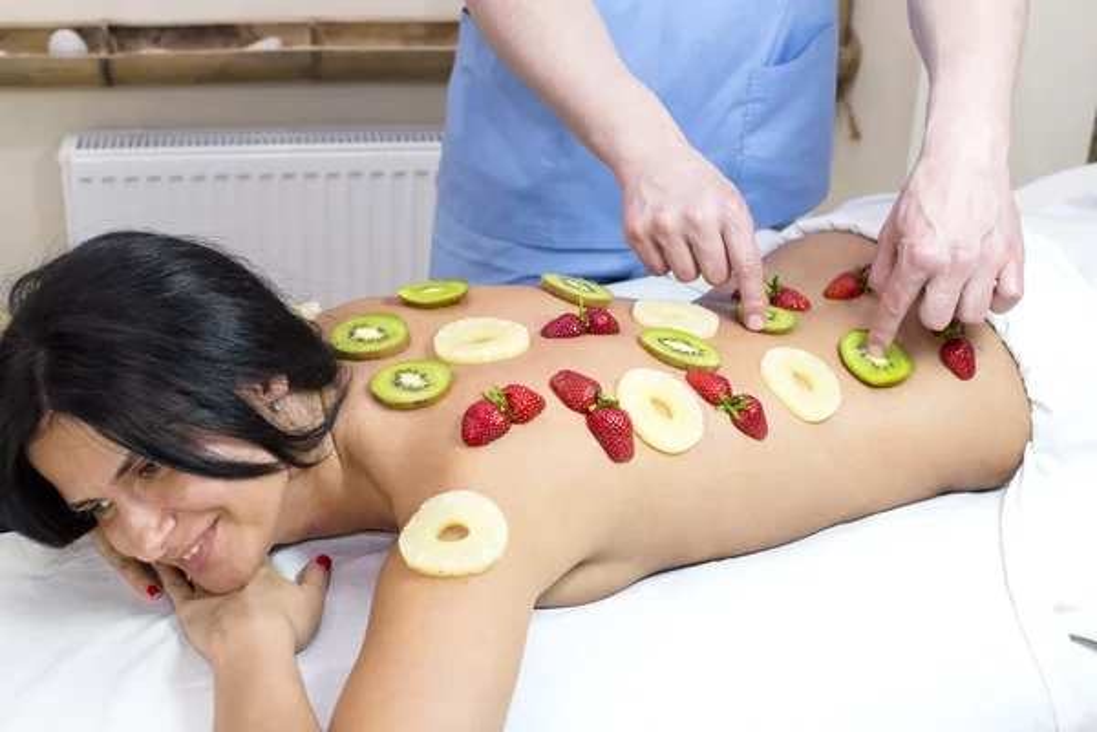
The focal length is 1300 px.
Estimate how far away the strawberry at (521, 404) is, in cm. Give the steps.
Edge pixels: (505, 404), (545, 404)
Real size ≈ 4.0 cm
Apparent size = 545 - 505 = 40 px
Distance = focal length × real size / apparent size = 1300 × 4.0 / 40 = 130.0 cm
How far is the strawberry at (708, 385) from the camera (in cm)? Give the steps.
Edge pixels: (687, 370), (721, 402)
Real size ≈ 5.0 cm
Apparent size = √((721 - 687)² + (402 - 370)²) = 47 px
Distance = focal length × real size / apparent size = 1300 × 5.0 / 47 = 138.3 cm
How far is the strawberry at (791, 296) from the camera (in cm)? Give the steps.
Edge pixels: (767, 281), (807, 311)
Real size ≈ 5.9 cm
Apparent size = √((807 - 767)² + (311 - 281)²) = 50 px
Distance = focal length × real size / apparent size = 1300 × 5.9 / 50 = 153.4 cm
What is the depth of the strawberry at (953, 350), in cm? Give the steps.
Edge pixels: (944, 328), (969, 379)
Real size ≈ 6.5 cm
Apparent size = √((969 - 944)² + (379 - 328)²) = 57 px
Distance = focal length × real size / apparent size = 1300 × 6.5 / 57 = 148.2 cm
